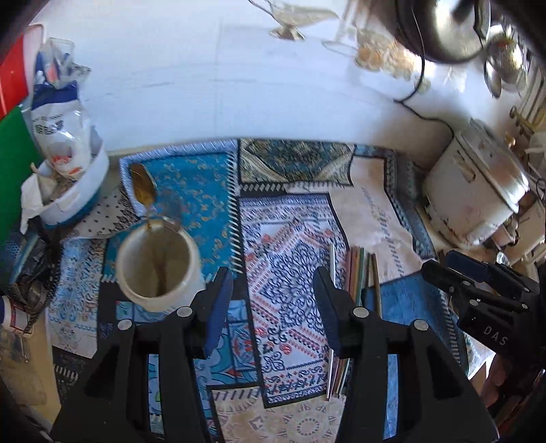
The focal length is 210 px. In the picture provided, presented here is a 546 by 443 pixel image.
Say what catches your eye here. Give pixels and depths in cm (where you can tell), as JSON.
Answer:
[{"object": "patterned cloth", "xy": [290, 245], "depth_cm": 32.1}, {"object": "white cup", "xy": [157, 269], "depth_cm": 21.0}, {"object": "green board", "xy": [14, 164]}, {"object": "white rice cooker", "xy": [474, 191]}, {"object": "gold spoon", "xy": [143, 191], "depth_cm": 18.0}, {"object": "white bowl", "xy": [78, 194]}]

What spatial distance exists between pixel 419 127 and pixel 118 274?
59.6cm

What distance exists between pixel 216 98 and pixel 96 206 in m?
0.285

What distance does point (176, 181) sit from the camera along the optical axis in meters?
0.355

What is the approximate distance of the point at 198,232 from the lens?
0.306m

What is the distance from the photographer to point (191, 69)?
24.1 cm

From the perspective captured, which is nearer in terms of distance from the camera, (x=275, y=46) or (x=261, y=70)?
(x=275, y=46)

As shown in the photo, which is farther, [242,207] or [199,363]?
[242,207]

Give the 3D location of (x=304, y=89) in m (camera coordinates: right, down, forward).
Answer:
(0.052, -0.217, 0.299)

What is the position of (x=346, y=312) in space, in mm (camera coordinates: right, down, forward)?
(31, 39, 78)

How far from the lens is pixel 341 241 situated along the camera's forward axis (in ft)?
1.099

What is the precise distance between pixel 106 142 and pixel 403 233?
62.8 centimetres

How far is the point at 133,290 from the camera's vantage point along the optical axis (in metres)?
0.163

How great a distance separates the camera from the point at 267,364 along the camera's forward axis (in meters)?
0.216

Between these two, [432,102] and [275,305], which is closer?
[275,305]

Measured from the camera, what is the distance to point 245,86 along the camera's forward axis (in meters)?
0.283

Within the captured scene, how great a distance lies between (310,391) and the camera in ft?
0.655

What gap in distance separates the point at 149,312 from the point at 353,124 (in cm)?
46.9
